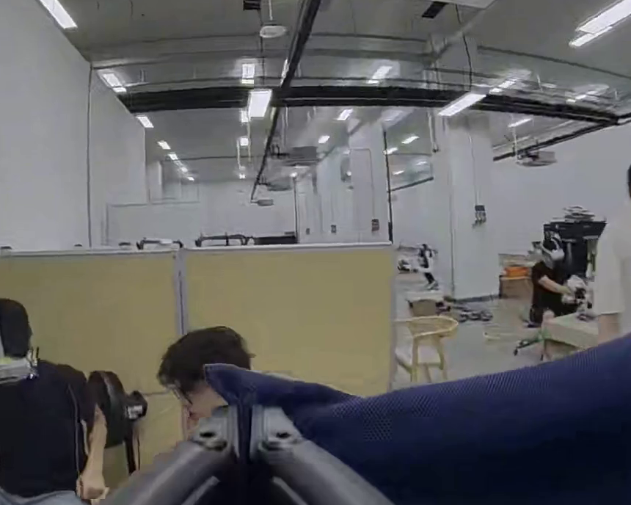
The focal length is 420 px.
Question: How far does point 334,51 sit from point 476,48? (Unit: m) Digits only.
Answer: 2.854

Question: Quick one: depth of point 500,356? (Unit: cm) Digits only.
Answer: 456.0

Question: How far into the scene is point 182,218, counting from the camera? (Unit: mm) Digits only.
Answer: 3828

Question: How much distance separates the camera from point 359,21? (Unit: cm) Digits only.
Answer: 663.8

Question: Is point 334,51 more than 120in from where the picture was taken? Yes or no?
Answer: yes

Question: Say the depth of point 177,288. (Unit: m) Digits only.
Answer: 1.802

